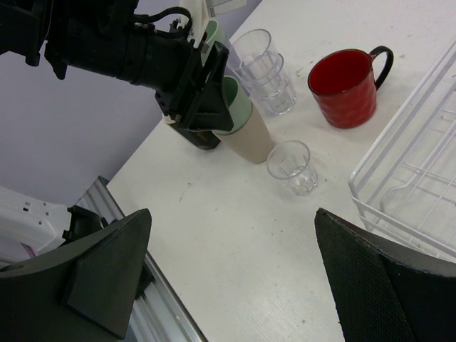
the red mug camera range ... 42.9 cm
the red mug real width ... 9.8 cm
measured distance the red mug seen at (352, 74) to the dish rack seen at (402, 183) ... 18.3 cm
